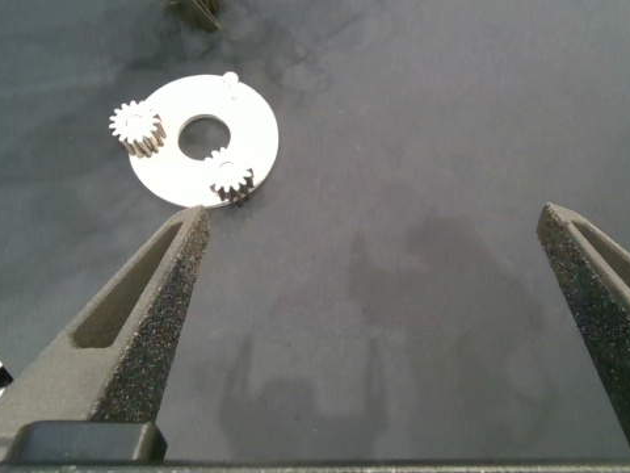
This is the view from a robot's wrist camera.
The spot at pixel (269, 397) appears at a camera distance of 0.347 meters.
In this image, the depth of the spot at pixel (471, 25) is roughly 0.464 meters.
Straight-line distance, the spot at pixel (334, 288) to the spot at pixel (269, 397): 0.104 meters.
